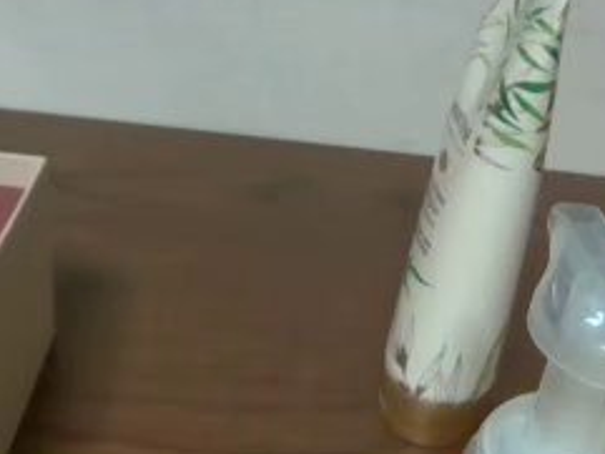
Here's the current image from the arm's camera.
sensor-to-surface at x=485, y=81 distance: 0.280 m
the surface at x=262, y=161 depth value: 0.582 m
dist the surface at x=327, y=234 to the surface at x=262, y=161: 0.106 m
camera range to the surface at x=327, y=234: 0.500 m
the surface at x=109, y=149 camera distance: 0.575 m
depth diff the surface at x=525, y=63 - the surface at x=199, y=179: -0.284 m
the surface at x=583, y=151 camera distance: 0.624 m
